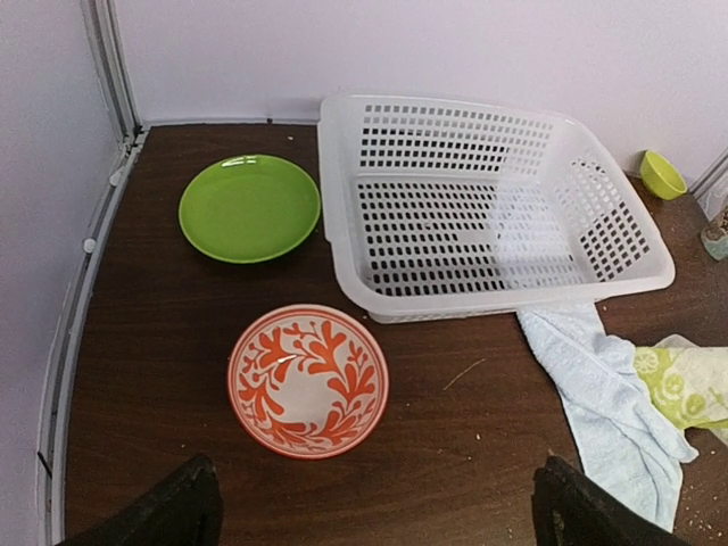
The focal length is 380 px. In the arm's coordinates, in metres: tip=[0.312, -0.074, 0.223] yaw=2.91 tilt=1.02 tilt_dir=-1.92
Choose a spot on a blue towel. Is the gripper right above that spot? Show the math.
Blue towel: at (603, 398)
Going straight down, the gripper lands at: (326, 499)
Offset right in the picture ≈ 0.272 m
Offset up in the picture ≈ 0.081 m
Picture right, in the arm's axes = (cos(yaw), sin(yaw)) = (cos(2.91), sin(2.91)) = (-0.973, 0.230)
Picture up, in the arm's axes = (-sin(yaw), cos(yaw)) = (-0.230, -0.973)
Move = offset right × picture right + offset up × picture up = 0.272 × (-0.973, 0.230) + 0.081 × (-0.230, -0.973) = (-0.283, -0.016) m
Goal = tip + move = (0.312, -0.074) + (-0.283, -0.016) = (0.029, -0.090) m
Distance to move = √((-0.283)² + (-0.016)²) = 0.283 m
Lined up (within 0.02 m)? 0.283 ≥ 0.02, so no
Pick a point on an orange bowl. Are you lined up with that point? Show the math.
Orange bowl: at (307, 381)
Going straight down, the gripper lands at: (326, 499)
Offset right in the picture ≈ -0.021 m
Offset up in the picture ≈ 0.094 m
Picture right, in the arm's axes = (cos(yaw), sin(yaw)) = (cos(2.91), sin(2.91)) = (-0.973, 0.230)
Picture up, in the arm's axes = (-sin(yaw), cos(yaw)) = (-0.230, -0.973)
Move = offset right × picture right + offset up × picture up = -0.021 × (-0.973, 0.230) + 0.094 × (-0.230, -0.973) = (-0.001, -0.096) m
Goal = tip + move = (0.312, -0.074) + (-0.001, -0.096) = (0.311, -0.170) m
Distance to move = √((-0.001)² + (-0.096)²) = 0.096 m
Lined up (within 0.02 m)? 0.096 ≥ 0.02, so no
